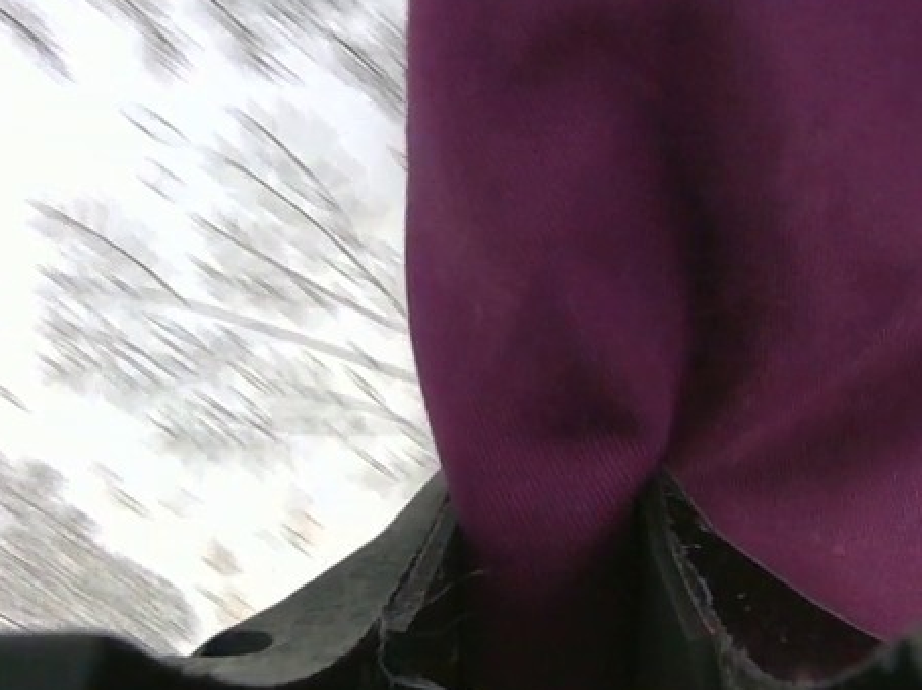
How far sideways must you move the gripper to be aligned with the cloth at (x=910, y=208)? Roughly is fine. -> Right: 68 millimeters
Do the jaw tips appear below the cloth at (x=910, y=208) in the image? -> Yes
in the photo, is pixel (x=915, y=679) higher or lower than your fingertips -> Lower
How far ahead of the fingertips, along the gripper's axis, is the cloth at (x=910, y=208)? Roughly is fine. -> 48 millimeters
